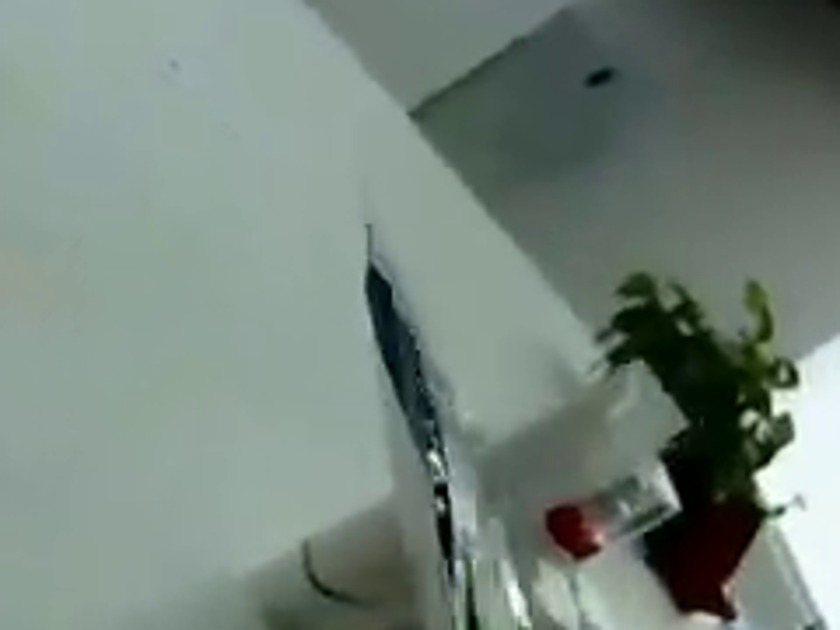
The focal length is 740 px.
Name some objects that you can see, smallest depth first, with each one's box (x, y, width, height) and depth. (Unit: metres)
1. red object: [542, 504, 60, 56], 0.296 m
2. green potted plant: [602, 273, 196, 343], 1.006 m
3. red object: [644, 500, 122, 120], 1.066 m

